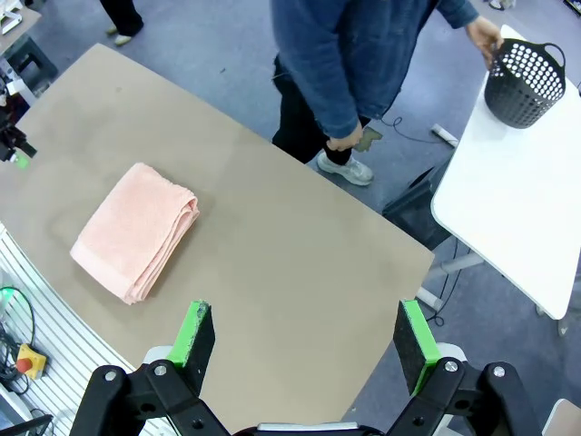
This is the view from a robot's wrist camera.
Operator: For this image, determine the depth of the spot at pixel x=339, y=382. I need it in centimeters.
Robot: 64.0 centimeters
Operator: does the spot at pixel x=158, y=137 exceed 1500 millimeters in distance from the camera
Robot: No
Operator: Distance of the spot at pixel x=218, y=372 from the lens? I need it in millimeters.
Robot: 622 millimeters
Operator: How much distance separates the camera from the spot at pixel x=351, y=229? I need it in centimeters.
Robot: 73.7 centimeters
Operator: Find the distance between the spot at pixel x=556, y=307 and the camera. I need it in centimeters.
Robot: 74.7 centimeters
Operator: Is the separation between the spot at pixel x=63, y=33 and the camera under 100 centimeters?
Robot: No
